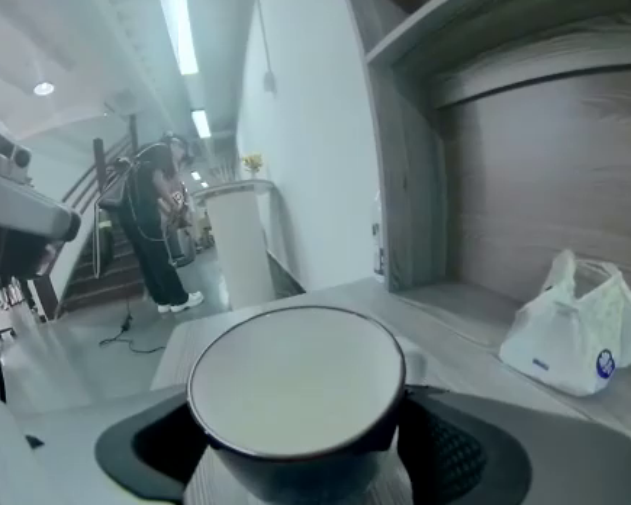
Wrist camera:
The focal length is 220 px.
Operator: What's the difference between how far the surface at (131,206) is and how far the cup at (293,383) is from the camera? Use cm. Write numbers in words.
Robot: one hundred nine centimetres
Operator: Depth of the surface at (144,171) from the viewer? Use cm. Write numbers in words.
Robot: one hundred twenty-one centimetres
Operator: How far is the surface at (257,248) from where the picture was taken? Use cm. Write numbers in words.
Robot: one hundred twenty-seven centimetres
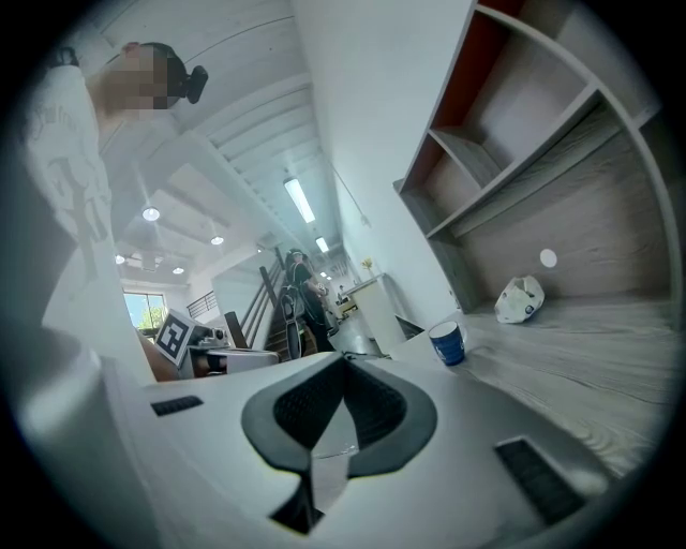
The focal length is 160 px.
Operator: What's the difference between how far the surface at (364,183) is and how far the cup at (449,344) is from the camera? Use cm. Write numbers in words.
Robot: ninety-seven centimetres
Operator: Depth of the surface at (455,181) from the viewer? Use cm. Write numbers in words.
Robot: forty-six centimetres
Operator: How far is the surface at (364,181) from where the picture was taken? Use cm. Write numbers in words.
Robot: one hundred twenty-seven centimetres
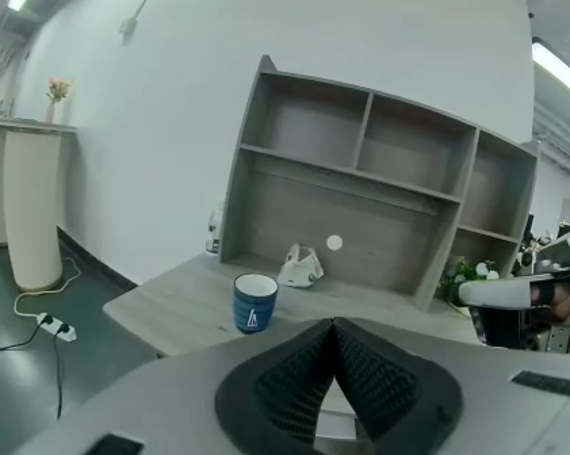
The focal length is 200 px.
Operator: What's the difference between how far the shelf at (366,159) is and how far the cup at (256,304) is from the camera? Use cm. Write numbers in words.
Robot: twenty-three centimetres
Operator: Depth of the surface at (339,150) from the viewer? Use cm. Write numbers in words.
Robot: sixty centimetres
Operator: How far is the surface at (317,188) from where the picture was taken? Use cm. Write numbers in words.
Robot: sixty-four centimetres
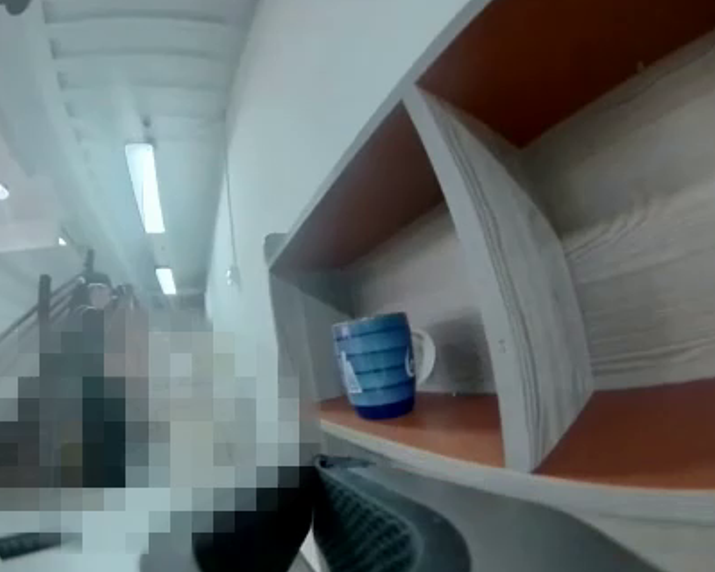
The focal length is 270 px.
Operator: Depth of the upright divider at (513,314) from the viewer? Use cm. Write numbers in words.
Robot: thirteen centimetres
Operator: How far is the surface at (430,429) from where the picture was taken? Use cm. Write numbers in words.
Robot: eighteen centimetres
